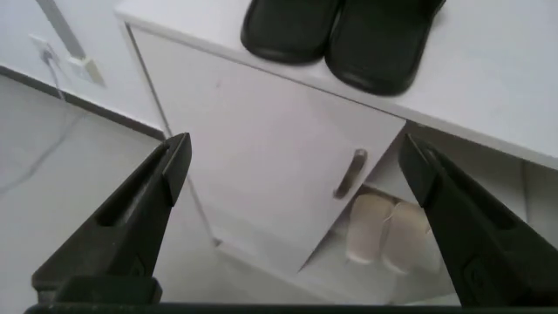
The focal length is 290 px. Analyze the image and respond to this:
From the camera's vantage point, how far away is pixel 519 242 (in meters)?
0.071

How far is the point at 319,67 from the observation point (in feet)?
0.801

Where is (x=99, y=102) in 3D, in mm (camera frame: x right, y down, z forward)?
(-700, -208, 1110)

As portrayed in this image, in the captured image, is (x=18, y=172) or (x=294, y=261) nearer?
(x=294, y=261)

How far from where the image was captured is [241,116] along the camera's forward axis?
31.7 cm

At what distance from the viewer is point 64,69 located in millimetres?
1021

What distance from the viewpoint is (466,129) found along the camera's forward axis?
8.96 inches

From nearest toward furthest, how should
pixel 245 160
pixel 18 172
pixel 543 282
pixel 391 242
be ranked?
pixel 543 282 < pixel 245 160 < pixel 391 242 < pixel 18 172

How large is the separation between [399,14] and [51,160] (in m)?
1.290

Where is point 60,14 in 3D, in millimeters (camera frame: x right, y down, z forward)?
(-608, -395, 788)

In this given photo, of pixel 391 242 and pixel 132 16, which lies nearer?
pixel 132 16

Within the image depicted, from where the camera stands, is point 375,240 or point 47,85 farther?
point 47,85

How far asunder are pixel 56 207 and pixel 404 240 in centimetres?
113.7

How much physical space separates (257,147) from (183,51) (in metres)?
0.141

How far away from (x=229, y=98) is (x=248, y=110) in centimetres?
2.3

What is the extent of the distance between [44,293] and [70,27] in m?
1.018

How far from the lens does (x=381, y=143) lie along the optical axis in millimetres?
273

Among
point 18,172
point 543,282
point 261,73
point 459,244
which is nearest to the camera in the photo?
point 543,282

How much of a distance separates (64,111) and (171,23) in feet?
3.984

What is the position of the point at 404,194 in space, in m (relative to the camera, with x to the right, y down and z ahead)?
(0.203, 0.062, 0.451)

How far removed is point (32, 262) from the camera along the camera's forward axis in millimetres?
915

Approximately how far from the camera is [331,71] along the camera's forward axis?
0.240 m

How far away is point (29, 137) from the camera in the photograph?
1.120 metres
